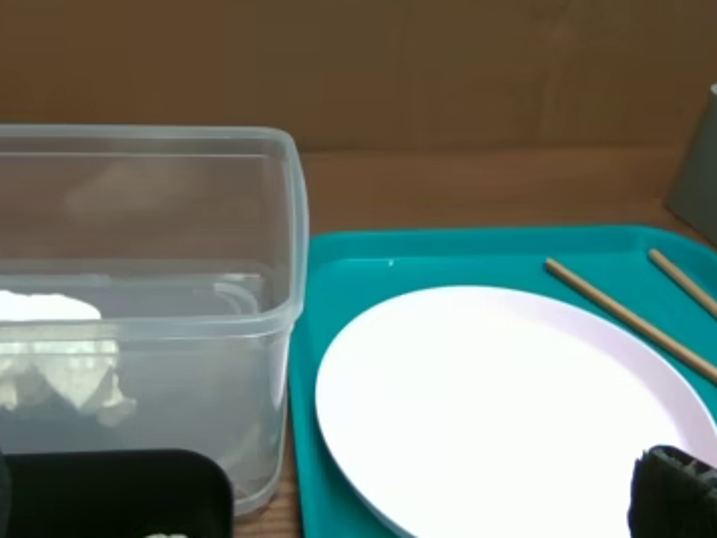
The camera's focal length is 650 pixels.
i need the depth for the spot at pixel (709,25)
Approx. 0.618 metres.
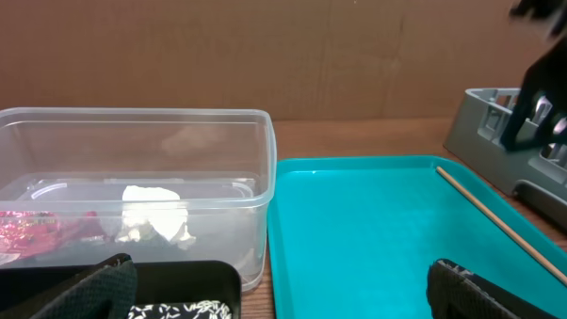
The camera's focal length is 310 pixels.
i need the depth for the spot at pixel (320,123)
Approx. 0.612 metres.
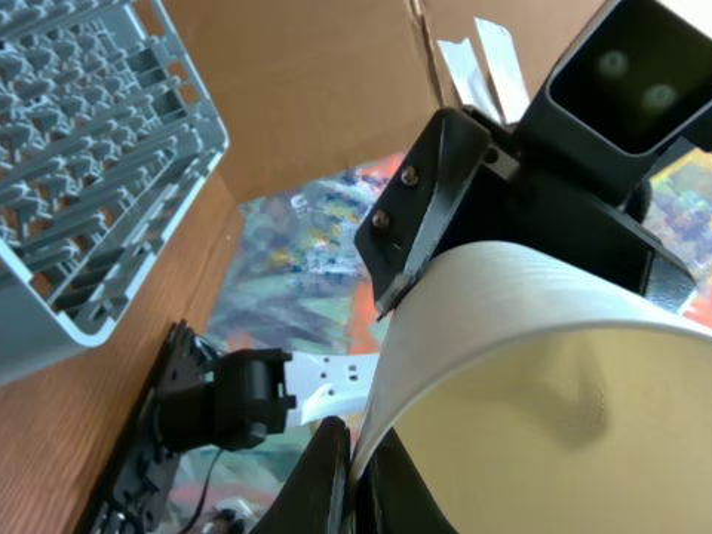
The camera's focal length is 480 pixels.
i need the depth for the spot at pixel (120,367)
Approx. 0.501 metres.
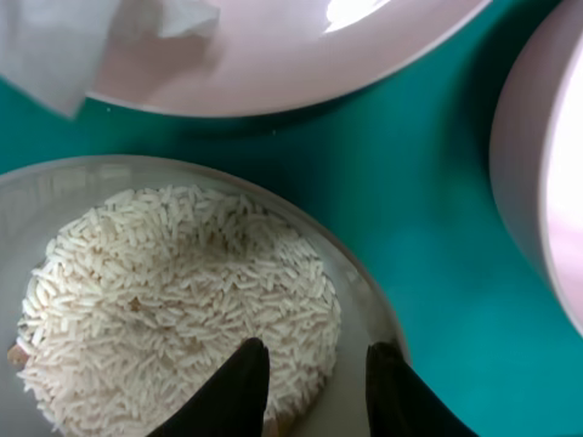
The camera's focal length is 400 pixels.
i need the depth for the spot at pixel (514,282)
Approx. 0.133 metres.
